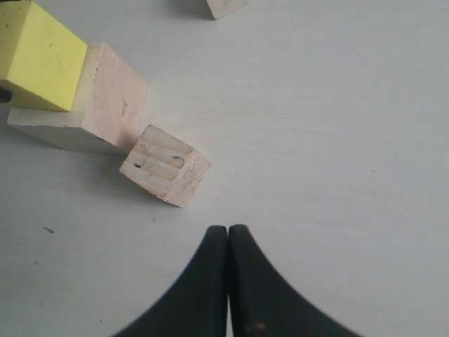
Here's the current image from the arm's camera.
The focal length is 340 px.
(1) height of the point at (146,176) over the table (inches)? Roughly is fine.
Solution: About 2 inches
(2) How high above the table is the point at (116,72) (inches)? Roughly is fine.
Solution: About 2 inches
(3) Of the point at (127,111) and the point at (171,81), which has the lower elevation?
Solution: The point at (171,81)
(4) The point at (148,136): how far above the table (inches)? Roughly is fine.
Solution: About 2 inches
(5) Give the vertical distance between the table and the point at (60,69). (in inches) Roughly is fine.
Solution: About 4 inches
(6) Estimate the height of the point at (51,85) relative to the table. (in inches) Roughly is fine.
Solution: About 4 inches
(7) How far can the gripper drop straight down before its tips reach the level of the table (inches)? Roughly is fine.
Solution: About 7 inches
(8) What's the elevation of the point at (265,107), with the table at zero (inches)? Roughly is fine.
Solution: About 0 inches
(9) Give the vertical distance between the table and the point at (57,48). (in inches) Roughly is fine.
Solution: About 5 inches
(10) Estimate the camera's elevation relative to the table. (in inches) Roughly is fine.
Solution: About 12 inches
